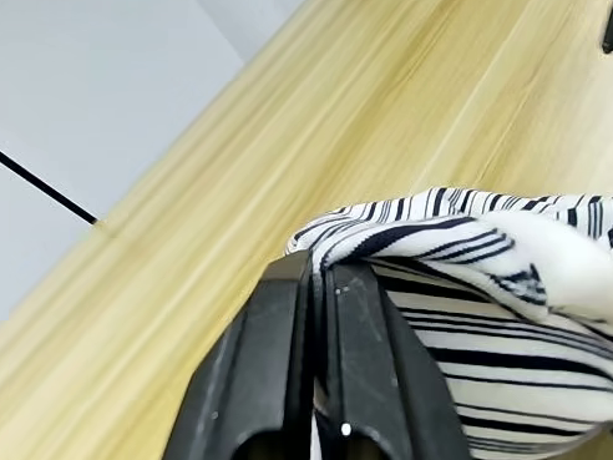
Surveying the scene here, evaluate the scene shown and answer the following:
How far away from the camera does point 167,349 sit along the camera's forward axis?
350 mm

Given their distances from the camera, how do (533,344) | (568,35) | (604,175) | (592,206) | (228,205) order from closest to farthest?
(533,344) < (592,206) < (604,175) < (568,35) < (228,205)

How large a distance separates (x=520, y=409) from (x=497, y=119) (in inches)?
9.22

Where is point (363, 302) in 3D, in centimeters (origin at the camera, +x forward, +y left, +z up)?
(6.8, -1.0, -1.3)

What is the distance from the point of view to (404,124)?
347mm

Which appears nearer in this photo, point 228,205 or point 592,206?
point 592,206

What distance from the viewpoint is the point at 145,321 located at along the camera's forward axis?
41.1 centimetres

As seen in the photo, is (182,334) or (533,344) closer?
(533,344)

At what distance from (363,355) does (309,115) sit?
1.593ft

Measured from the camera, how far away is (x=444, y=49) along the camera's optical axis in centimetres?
39.1

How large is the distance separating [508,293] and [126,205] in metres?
0.85

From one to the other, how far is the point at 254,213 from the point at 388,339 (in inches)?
14.43

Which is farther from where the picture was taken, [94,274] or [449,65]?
[94,274]

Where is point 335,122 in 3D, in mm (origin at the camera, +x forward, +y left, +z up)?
(445, -35, 126)

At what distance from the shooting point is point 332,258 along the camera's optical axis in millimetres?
80

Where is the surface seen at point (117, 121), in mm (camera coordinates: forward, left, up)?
(976, 464, 267)

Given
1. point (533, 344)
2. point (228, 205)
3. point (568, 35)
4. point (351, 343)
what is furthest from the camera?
point (228, 205)

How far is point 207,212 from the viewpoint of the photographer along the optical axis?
0.51 metres

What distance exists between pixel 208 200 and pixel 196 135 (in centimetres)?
37.7

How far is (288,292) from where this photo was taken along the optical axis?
7.2 cm

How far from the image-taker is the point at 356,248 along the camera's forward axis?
8.0 cm

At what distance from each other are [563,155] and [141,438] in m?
0.35

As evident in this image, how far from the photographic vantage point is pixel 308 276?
7.8 centimetres
